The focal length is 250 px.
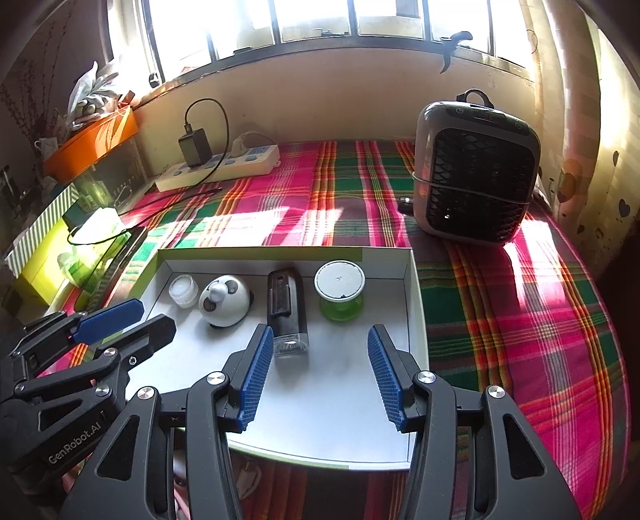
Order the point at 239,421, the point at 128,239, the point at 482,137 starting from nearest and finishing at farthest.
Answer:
1. the point at 239,421
2. the point at 482,137
3. the point at 128,239

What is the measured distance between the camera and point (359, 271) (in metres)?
0.169

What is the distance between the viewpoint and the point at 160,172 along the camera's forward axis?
1.660ft

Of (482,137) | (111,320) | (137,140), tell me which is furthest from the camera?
(137,140)

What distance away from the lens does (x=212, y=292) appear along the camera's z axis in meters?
0.182

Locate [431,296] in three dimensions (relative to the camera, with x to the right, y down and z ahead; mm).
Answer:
(92, 22, 185)

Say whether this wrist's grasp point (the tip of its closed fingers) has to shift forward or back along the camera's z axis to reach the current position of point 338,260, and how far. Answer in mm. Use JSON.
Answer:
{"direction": "forward", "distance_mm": 60}

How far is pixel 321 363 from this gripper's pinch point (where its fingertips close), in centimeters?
4.1

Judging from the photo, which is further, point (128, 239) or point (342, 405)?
point (128, 239)

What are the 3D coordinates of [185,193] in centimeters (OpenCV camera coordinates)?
(-24.0, -13.6, 38.3)

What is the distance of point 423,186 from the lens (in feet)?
0.637

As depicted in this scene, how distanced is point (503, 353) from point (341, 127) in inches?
17.88

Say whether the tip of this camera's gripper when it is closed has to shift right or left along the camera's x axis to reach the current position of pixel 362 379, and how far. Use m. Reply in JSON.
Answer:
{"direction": "right", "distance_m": 0.028}

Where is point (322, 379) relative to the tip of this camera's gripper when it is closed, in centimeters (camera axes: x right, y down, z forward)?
(0.2, 3.7, 2.2)

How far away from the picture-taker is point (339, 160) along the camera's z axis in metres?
0.379

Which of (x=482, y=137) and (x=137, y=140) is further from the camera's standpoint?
(x=137, y=140)

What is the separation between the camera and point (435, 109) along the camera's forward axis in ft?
0.494

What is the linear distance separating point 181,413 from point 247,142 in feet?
1.516

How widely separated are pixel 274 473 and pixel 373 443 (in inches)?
2.53

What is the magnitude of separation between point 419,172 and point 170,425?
238 millimetres

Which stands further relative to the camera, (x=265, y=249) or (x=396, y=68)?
(x=396, y=68)

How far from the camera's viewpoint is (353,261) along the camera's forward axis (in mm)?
188

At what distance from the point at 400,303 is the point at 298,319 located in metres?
0.080

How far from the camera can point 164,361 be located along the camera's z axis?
6.60 inches

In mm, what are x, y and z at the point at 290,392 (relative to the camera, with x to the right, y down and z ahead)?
(-18, 82, 147)

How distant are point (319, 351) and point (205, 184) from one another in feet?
1.191

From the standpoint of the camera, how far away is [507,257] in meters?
0.201
